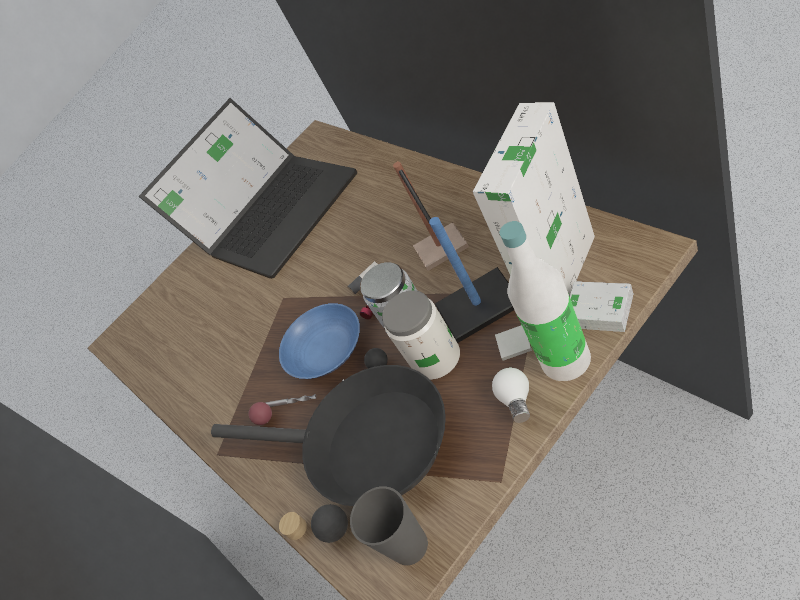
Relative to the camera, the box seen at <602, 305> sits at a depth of 44.9 inches.
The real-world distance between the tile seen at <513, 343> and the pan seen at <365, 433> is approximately 10.9 inches.
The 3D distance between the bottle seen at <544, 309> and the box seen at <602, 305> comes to 7.6 inches.
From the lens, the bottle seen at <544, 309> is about 38.9 inches away.
